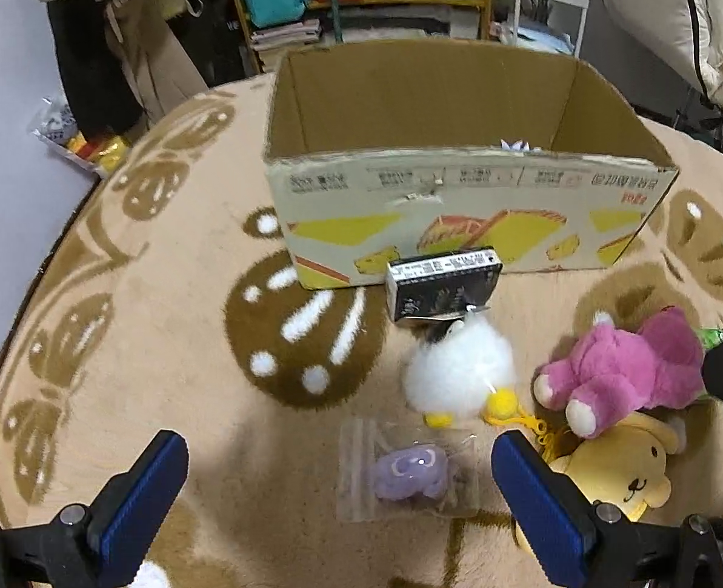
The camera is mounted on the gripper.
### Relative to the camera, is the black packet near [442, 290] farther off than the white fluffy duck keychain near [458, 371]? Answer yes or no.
yes

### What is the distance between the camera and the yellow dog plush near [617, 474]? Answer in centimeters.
14.1

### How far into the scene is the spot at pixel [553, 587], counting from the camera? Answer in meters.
0.141

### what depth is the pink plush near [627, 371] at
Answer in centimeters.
15.6

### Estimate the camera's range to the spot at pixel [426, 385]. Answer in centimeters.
17.8

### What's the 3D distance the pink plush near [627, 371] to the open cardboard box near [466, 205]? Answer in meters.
0.122

